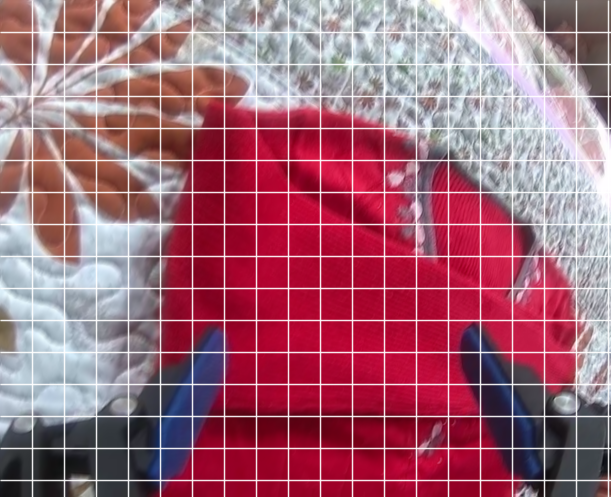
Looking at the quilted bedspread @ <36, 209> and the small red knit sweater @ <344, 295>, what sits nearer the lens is the quilted bedspread.
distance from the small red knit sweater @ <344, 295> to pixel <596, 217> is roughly 41.4 cm
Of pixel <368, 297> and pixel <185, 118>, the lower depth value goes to pixel <185, 118>.
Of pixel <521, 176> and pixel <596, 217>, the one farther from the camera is pixel <596, 217>.
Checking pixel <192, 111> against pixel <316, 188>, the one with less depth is pixel <192, 111>.
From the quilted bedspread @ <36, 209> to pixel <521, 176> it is 38.7 cm.
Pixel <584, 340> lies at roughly 44.3 cm from the camera.
